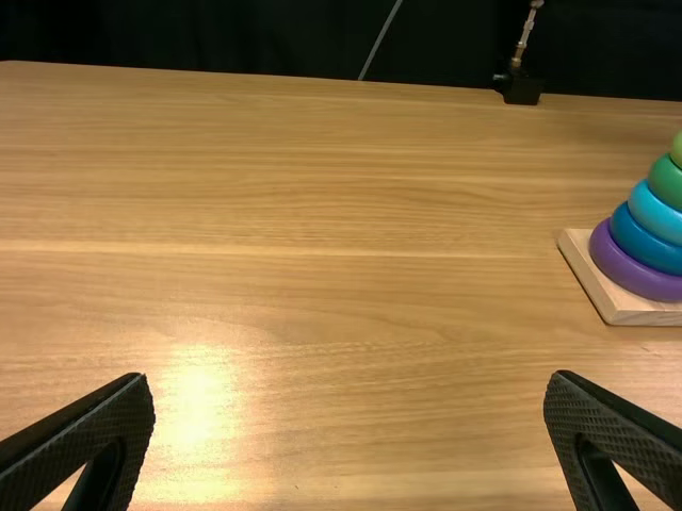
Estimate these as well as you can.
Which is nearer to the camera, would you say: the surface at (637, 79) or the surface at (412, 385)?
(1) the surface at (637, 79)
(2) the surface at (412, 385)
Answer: 2
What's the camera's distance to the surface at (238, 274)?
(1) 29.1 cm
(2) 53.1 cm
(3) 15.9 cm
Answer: 1
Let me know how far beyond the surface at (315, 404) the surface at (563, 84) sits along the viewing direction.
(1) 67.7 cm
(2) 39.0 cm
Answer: 2
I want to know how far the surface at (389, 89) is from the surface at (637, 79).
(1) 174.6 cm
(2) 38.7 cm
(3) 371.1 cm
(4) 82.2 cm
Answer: 2
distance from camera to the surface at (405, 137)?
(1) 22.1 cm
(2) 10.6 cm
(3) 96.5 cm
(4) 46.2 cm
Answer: 4
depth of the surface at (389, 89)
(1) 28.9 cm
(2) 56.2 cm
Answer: 2
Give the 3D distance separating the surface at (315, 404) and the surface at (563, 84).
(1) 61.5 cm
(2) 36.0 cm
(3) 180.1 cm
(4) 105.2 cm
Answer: 1
